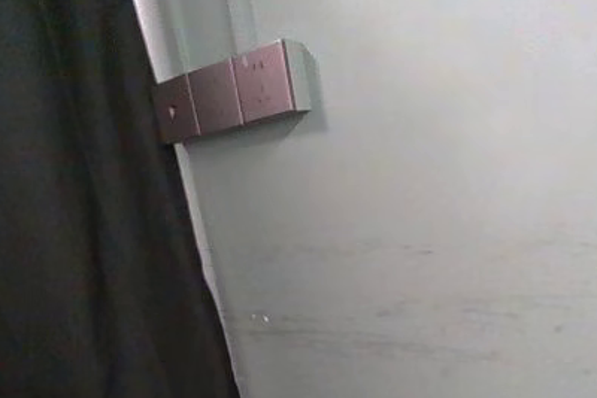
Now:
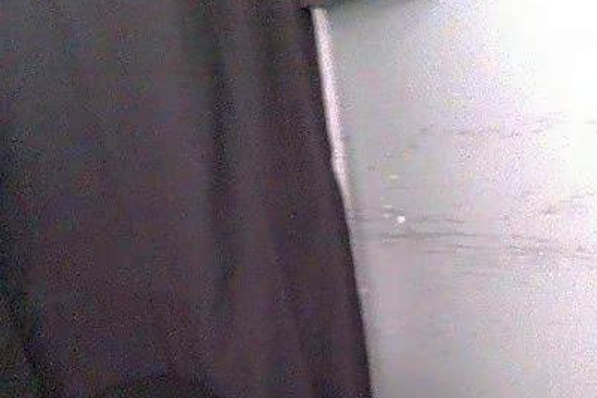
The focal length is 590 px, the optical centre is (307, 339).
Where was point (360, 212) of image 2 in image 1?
[230, 312]
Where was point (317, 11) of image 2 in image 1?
[178, 146]
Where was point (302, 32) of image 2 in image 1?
[166, 165]
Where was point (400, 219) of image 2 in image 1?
[265, 319]
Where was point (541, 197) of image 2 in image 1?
[375, 302]
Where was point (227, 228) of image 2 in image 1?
[110, 336]
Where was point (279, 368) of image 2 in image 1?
out of view
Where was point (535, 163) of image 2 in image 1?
[368, 276]
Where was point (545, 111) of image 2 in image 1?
[371, 236]
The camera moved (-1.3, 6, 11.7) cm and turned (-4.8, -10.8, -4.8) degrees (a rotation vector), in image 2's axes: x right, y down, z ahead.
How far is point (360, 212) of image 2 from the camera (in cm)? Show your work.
Match in image 1: (230, 312)
Lens distortion: small
With the camera's turn undone = (230, 312) rotated by (4.8, 10.8, 4.8) degrees = (346, 261)
Shift in y = 261 - 212 = 49 px
Pixels from centre = 261 - 339 = -78 px
Depth = (focal length × move down - pixels from centre × move ahead) / shift = (590 × 6 - (-78) × 11.7) / 49 = (3540 - (-912.6)) / 49 = 4452.6 / 49 = 90.9 cm
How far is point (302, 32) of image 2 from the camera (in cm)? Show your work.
Match in image 1: (166, 165)
Lens distortion: small
With the camera's turn undone = (166, 165) rotated by (4.8, 10.8, 4.8) degrees = (294, 108)
Shift in y = 108 - 32 = 76 px
Pixels from centre = 108 - 339 = -231 px
Depth = (focal length × move down - pixels from centre × move ahead) / shift = (590 × 6 - (-231) × 11.7) / 76 = (3540 - (-2702.7)) / 76 = 6242.7 / 76 = 82.1 cm
